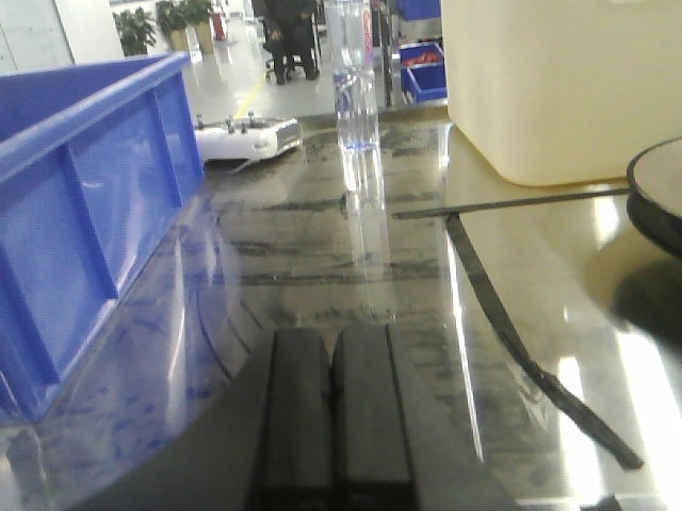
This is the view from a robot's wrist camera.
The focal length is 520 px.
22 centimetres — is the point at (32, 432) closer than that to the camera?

no

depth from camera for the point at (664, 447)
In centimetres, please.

About 27.1 centimetres from the camera.

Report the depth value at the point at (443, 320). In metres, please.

0.385 metres, roughly.

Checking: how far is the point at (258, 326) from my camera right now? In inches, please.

About 16.0 inches.

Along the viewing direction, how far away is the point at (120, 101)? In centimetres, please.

45.2 centimetres or so.

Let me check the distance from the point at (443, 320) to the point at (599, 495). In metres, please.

Somewhere around 0.152 metres.

